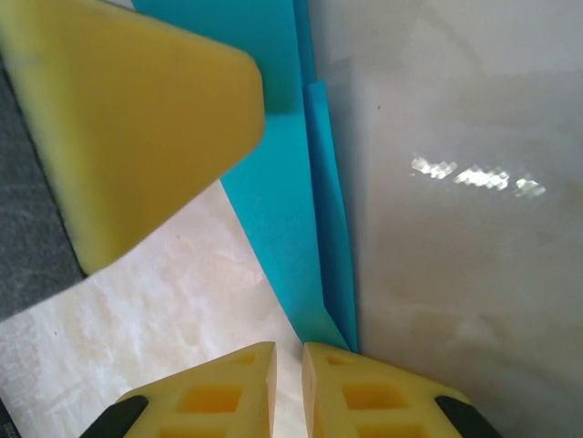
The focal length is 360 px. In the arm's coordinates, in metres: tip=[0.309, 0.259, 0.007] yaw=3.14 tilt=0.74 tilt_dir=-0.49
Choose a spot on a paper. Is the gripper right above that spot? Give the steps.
Paper: pixel (282, 210)
Going straight down, the gripper lands at: (301, 353)
Error right in the picture: about 0.002 m
Error up in the picture: about 0.039 m
Picture right, in the arm's axes = (cos(yaw), sin(yaw)) = (cos(3.14), sin(3.14)) = (-1.000, 0.002)
Picture up, in the arm's axes = (-sin(yaw), cos(yaw)) = (-0.002, -1.000)
Move = error right * picture right + error up * picture up = 0.002 * (-1.000, 0.002) + 0.039 * (-0.002, -1.000) = (-0.002, -0.039) m
Goal = tip + move = (0.309, 0.259) + (-0.002, -0.039) = (0.307, 0.220) m
Length of the move = sqrt((-0.002)^2 + (-0.039)^2) = 0.039 m
Lined up (within 0.02 m)? 0.039 >= 0.02, so no
